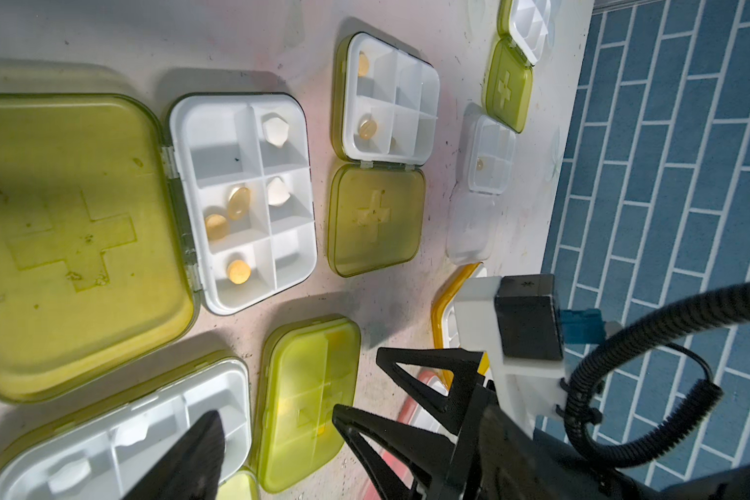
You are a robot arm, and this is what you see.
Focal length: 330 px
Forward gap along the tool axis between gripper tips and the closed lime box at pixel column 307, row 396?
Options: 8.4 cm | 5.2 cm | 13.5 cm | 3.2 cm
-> 8.4 cm
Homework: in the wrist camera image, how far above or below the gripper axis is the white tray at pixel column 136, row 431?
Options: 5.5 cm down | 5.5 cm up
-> 5.5 cm down
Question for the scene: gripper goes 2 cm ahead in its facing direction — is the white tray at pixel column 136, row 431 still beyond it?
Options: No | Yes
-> Yes
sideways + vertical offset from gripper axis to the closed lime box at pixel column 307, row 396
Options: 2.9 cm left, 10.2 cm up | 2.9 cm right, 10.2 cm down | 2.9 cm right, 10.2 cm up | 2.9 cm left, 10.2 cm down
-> 2.9 cm left, 10.2 cm down
